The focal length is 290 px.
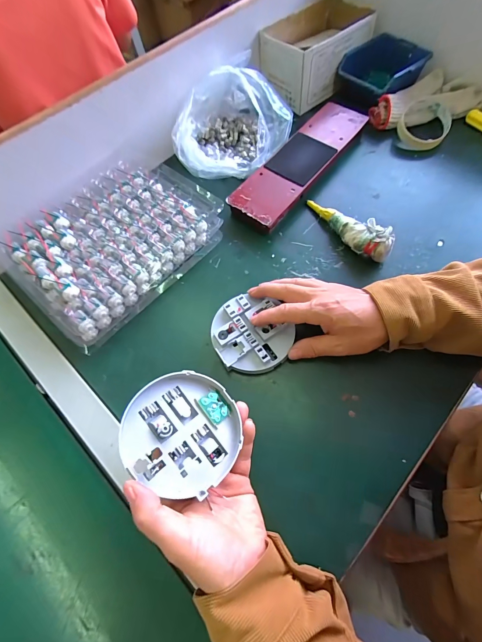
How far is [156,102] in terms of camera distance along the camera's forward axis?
491mm

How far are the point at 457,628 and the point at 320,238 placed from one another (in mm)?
519

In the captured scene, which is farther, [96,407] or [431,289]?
[96,407]

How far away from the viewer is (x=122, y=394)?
0.36 meters

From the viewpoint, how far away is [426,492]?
14.96 inches

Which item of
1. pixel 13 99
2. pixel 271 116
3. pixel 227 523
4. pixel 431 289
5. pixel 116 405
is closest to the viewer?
pixel 227 523

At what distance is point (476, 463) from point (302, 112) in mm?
640

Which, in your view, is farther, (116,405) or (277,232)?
(277,232)

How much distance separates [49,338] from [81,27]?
558 millimetres

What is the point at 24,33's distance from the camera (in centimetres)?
51.0

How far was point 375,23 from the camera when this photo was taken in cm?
52.6

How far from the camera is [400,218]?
1.450 feet

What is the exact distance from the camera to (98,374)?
14.74 inches

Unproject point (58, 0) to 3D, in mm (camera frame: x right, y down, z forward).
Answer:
(-292, -516, 505)

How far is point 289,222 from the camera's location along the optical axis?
18.18 inches

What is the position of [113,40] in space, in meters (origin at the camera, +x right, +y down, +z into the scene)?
(-0.244, -0.538, 0.595)

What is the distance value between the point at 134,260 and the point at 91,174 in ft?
0.56

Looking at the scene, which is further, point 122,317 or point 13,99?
point 13,99

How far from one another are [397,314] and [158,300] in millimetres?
296

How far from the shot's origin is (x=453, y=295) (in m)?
0.30

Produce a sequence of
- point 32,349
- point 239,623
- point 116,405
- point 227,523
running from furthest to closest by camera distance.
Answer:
point 32,349 → point 116,405 → point 227,523 → point 239,623

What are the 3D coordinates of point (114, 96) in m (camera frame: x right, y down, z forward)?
(-0.176, -0.314, 0.432)

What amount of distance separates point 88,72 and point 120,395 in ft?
2.06
